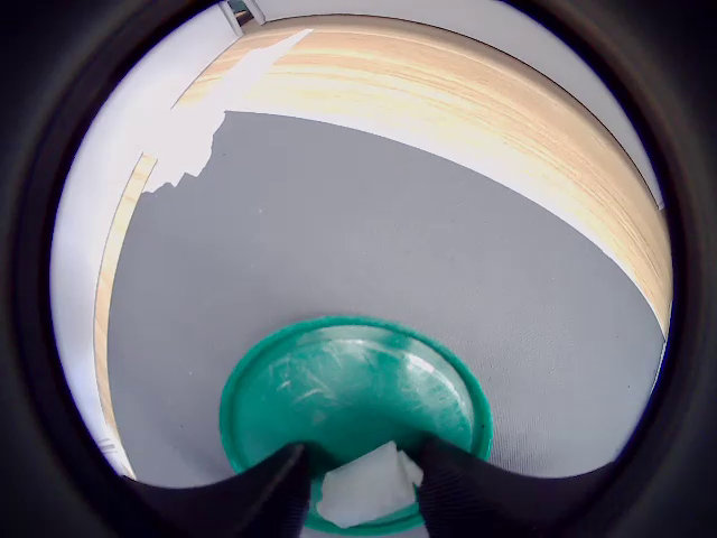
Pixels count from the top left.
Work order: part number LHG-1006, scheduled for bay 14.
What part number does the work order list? The work order lists part number LHG-1006.
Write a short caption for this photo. A gripper holds a small white object over a round green dish on a grey surface.
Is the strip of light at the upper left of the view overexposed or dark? Overexposed
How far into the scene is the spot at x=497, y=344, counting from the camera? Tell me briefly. The spot at x=497, y=344 has a depth from the camera of 84 mm.
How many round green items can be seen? One
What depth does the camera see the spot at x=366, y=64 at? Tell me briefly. Looking through the camera, the spot at x=366, y=64 is about 102 mm away.
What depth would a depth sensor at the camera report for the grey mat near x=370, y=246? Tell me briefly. The camera is separated from the grey mat near x=370, y=246 by 91 mm.
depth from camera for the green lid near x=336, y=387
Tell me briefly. Measured from the camera, the green lid near x=336, y=387 is 83 mm away.
